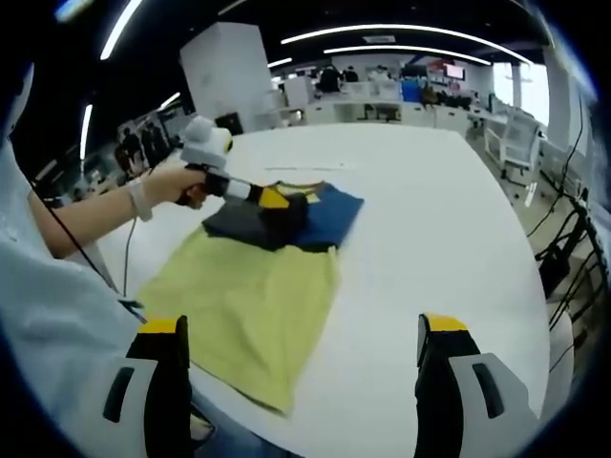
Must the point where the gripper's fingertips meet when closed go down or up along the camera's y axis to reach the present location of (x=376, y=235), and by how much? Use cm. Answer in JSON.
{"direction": "up", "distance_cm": 4.6}

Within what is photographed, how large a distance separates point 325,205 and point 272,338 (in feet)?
0.900

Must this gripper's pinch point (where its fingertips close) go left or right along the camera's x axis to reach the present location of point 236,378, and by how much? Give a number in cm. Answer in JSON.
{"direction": "left", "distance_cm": 8.8}

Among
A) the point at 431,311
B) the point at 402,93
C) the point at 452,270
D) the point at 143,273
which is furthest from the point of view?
the point at 402,93

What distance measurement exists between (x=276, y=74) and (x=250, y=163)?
595.3 cm

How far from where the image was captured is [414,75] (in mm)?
3616

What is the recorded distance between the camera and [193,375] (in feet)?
0.606

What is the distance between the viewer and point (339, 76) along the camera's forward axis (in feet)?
11.798

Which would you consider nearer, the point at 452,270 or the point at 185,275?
the point at 452,270

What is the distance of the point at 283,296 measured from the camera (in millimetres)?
264

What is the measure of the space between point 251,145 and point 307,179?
0.612 metres

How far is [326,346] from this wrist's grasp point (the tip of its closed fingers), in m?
0.108

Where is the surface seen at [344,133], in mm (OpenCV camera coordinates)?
(192, -441, 835)

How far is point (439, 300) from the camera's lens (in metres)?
0.206

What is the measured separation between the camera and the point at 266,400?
0.153m

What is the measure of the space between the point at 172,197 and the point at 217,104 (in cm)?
322.9

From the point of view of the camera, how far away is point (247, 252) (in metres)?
0.349

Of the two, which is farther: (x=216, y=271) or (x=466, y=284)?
(x=216, y=271)

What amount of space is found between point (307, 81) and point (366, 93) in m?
0.776

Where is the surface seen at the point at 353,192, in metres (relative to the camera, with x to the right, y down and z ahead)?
(0.115, -0.083, 0.434)

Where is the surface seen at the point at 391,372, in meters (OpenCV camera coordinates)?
(0.095, 0.151, 0.159)

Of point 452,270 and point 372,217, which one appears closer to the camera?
point 452,270

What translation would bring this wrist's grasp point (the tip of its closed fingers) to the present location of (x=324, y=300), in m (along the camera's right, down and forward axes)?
(0.017, 0.035, 0.122)

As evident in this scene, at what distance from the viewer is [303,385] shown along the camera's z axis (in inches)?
6.67

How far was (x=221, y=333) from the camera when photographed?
0.232 metres

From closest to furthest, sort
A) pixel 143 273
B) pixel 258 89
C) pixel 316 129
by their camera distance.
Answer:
1. pixel 143 273
2. pixel 316 129
3. pixel 258 89

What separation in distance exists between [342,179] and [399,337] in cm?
38.9
